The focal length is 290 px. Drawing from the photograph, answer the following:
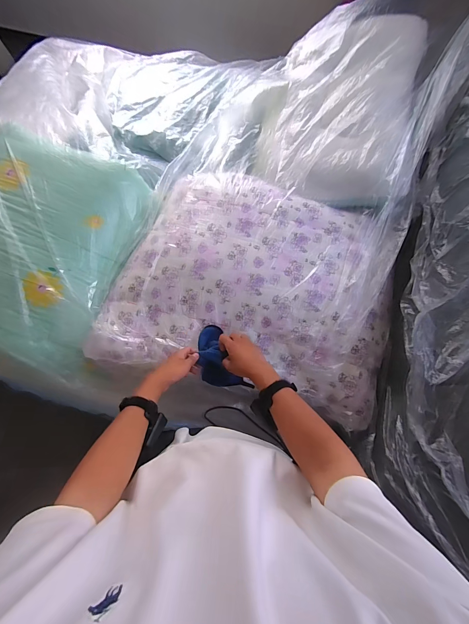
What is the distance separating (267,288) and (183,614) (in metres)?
0.64

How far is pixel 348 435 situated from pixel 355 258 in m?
0.47

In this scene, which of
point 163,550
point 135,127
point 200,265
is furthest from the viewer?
point 135,127

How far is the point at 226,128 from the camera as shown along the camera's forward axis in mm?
975

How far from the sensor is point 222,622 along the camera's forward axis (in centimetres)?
18.4

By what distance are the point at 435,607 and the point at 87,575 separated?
0.858ft

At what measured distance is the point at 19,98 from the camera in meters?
0.94

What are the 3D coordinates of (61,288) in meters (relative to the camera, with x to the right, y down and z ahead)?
(-0.500, -0.069, 0.825)

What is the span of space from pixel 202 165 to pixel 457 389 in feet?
2.99

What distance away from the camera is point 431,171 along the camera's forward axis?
0.87 m

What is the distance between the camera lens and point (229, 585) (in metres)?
0.21

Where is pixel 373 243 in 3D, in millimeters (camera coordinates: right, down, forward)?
(386, -192, 794)

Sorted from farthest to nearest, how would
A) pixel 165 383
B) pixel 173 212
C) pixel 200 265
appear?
pixel 173 212 → pixel 200 265 → pixel 165 383

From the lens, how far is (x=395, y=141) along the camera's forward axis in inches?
32.06

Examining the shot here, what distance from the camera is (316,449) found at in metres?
0.41

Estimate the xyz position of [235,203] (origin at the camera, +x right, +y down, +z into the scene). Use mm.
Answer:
(3, -313, 823)

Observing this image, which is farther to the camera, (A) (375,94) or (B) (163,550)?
(A) (375,94)

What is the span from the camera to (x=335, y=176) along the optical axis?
0.85 metres

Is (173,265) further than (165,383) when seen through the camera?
Yes

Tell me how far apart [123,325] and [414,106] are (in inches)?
41.82

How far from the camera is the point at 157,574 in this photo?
0.768ft

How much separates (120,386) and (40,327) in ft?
0.96

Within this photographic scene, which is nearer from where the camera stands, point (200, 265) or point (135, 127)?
point (200, 265)
